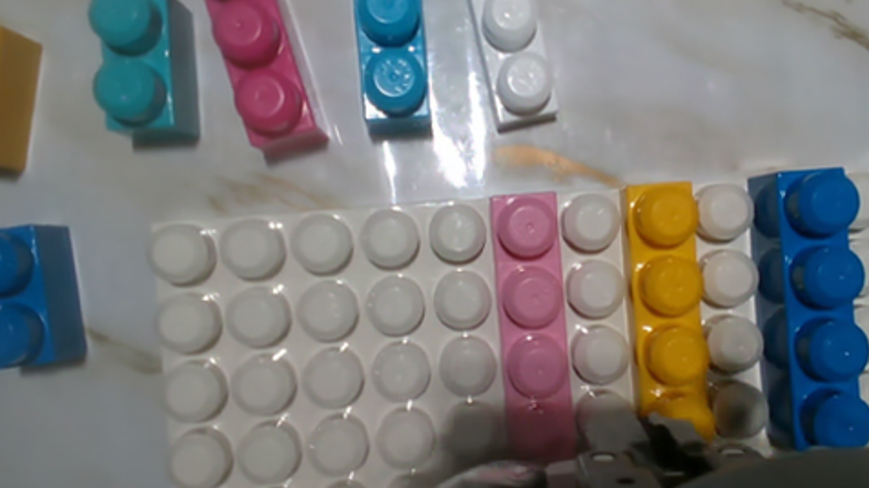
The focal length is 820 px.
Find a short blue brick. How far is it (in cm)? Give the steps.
Pixel: (11, 261)
Edges: (8, 229), (28, 364)
Size in pixels = √((28 − 8)² + (364 − 229)²) = 136 px
True size ≈ 6.0 cm
Depth = focal length × true size ÷ size in pixels = 820 × 6.0 ÷ 136 = 36.2 cm
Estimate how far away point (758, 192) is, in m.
0.394
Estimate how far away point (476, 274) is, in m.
0.400
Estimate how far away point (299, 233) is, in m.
0.379
